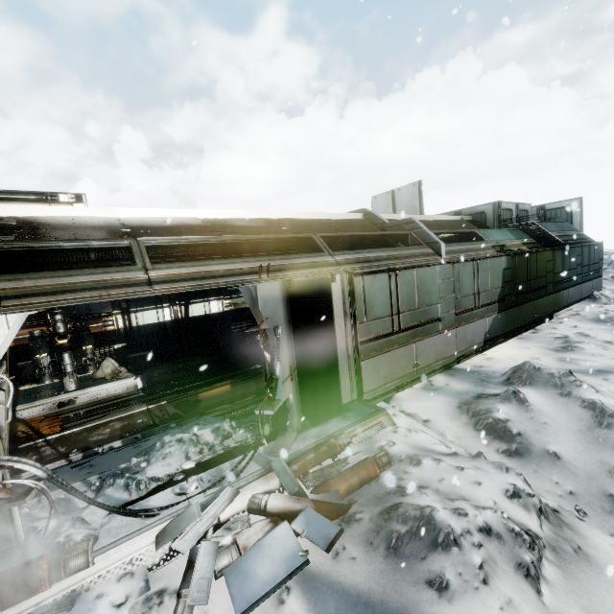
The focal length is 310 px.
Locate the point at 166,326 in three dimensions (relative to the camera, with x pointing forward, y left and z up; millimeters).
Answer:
(11992, 5490, -768)

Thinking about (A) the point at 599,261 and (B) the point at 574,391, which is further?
(A) the point at 599,261

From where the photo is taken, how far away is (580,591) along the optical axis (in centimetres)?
298

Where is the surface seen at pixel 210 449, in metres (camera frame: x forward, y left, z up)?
(5.16, 1.62, -2.39)

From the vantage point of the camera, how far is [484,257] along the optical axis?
9.08m

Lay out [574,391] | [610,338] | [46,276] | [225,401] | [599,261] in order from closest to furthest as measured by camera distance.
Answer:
1. [46,276]
2. [574,391]
3. [225,401]
4. [610,338]
5. [599,261]

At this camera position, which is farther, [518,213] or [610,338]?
[518,213]

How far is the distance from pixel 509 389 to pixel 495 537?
366 cm

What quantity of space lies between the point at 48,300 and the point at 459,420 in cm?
689

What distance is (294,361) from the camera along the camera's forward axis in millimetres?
5422

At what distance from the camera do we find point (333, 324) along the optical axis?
609 cm

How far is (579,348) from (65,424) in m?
13.9

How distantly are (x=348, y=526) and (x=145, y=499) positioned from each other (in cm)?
272

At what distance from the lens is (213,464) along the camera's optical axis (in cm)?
475

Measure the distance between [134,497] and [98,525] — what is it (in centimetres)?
48

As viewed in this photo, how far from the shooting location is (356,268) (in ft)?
21.6

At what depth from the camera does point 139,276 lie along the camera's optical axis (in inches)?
176

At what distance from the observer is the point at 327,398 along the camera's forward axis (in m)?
6.09

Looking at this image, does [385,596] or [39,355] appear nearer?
[385,596]

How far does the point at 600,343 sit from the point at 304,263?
33.2ft

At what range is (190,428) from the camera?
604 cm

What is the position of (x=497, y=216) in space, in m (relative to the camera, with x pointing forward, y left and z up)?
(13.60, -8.44, 4.02)

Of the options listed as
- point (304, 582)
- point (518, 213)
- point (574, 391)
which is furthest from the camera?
point (518, 213)
